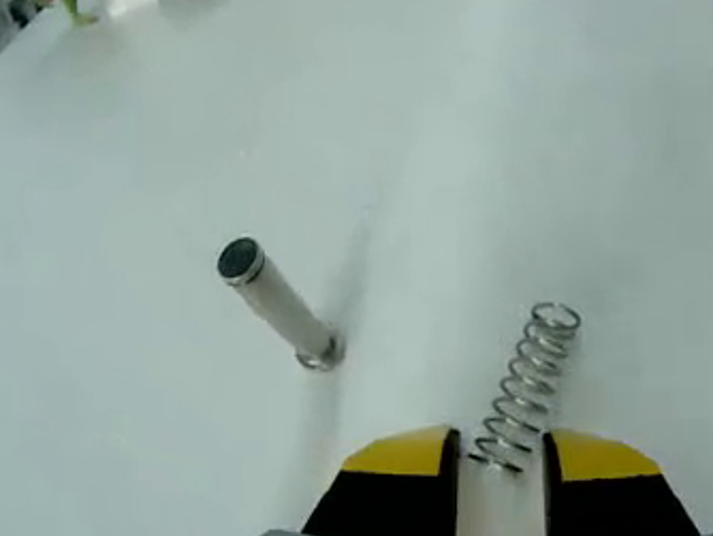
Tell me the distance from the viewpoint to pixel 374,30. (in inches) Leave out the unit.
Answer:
9.8
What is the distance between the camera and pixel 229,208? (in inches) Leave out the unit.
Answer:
7.8
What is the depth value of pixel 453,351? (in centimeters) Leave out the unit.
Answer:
13.9
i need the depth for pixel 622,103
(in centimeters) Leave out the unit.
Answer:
17.4
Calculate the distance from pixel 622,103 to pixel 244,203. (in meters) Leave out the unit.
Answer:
0.180
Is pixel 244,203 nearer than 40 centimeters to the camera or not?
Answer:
Yes
